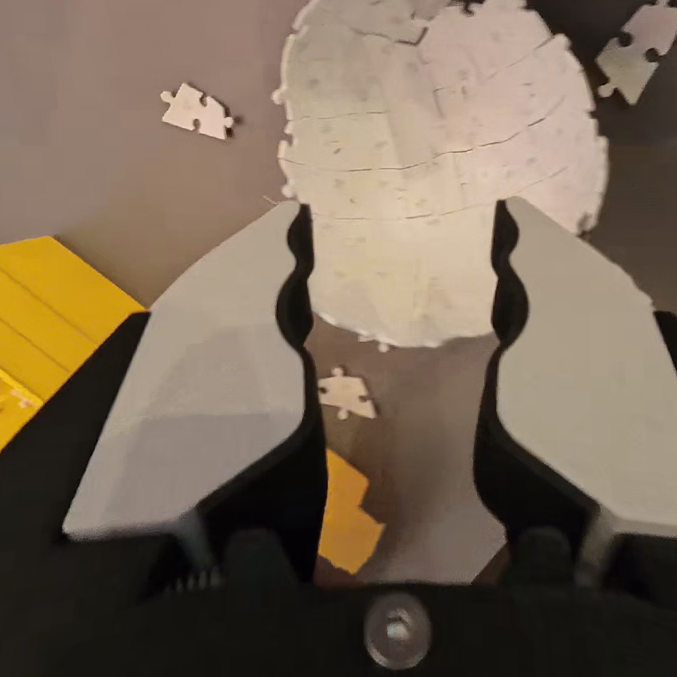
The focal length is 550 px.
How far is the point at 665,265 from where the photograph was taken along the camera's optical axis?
23.2 cm

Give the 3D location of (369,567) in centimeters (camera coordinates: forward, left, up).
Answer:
(39.6, -2.6, -14.5)

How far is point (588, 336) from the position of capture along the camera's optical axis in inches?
3.26

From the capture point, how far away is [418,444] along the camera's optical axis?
1.101ft

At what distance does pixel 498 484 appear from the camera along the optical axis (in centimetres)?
7.4

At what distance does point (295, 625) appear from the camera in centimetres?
5.5

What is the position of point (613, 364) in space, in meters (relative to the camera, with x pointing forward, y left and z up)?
(0.078, -0.041, -0.003)

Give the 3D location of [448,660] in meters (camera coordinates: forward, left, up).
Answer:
(0.052, -0.010, -0.027)

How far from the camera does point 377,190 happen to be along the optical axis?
0.226m

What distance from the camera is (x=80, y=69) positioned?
316mm

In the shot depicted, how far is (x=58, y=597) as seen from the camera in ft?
0.209

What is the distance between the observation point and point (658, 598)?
0.056 metres
